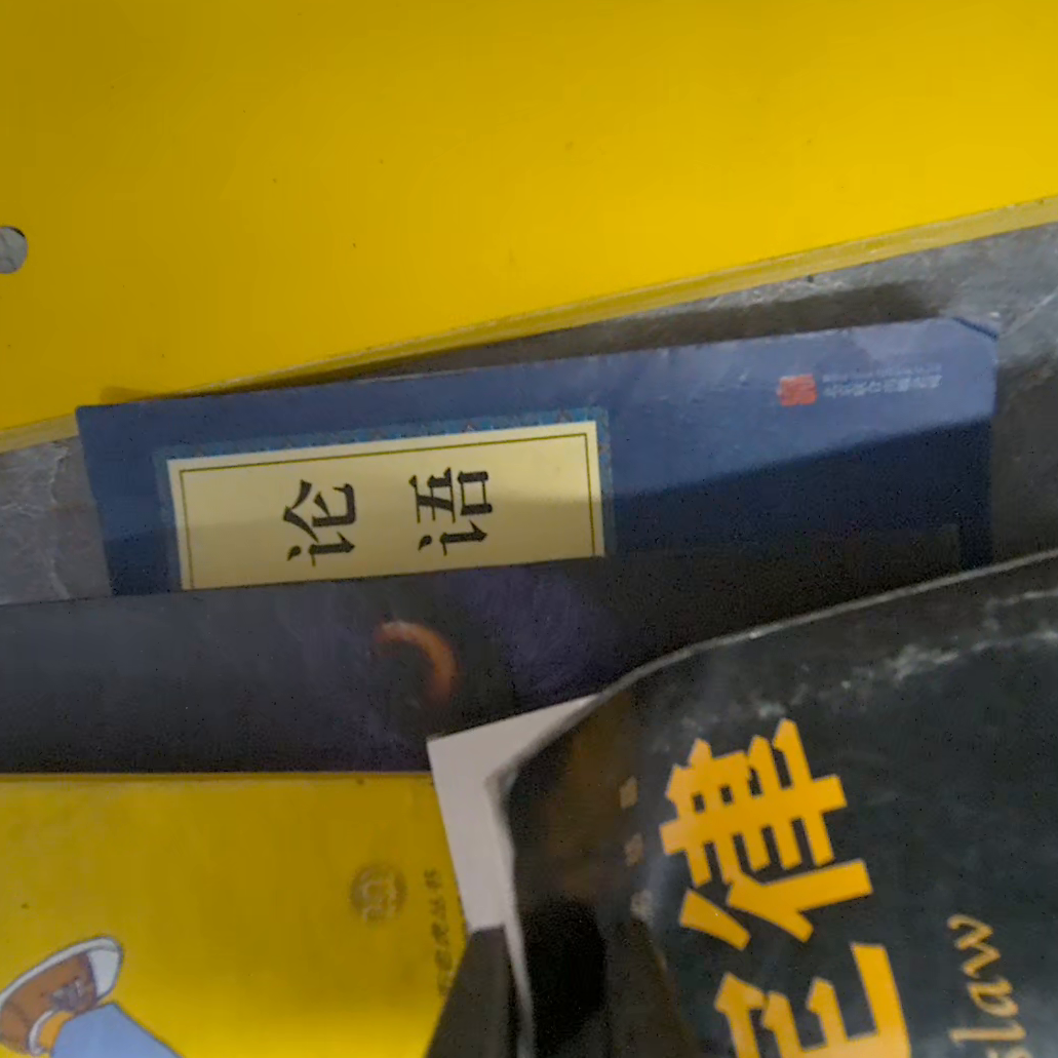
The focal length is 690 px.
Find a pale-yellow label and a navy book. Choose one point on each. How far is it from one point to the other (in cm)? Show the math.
Pale-yellow label: pixel (466, 498), depth ≈ 13.7 cm
Navy book: pixel (801, 438), depth ≈ 13.0 cm
Gap in the image plane ≈ 6.4 cm
Depth gap = 13.7 - 13.0 = 0.7 cm
Total distance = sqrt(gap in the image plane^2 + depth gap^2) = sqrt(6.4^2 + 0.7^2) = 6.4 cm
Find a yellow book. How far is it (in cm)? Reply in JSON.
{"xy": [76, 989], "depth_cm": 10.6}
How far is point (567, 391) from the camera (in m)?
0.133
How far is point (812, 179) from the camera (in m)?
0.143
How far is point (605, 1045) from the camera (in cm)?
7.8
